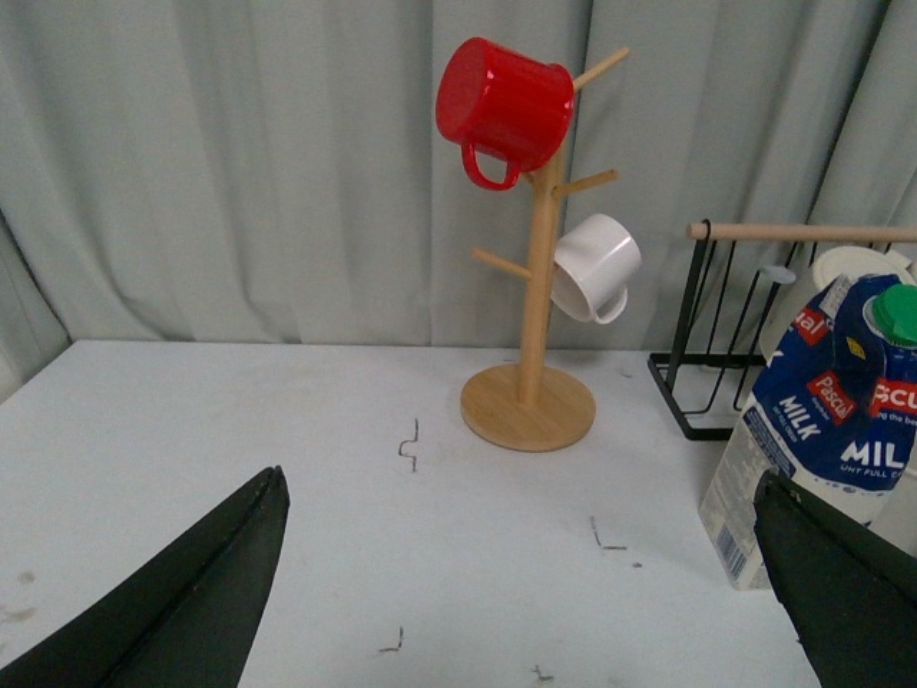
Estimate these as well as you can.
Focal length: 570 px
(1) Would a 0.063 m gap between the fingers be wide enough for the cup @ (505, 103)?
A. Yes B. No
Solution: B
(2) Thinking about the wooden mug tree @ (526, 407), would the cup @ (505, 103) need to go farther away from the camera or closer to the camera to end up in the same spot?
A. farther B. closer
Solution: A
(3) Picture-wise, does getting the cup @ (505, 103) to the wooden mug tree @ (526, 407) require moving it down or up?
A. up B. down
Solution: B
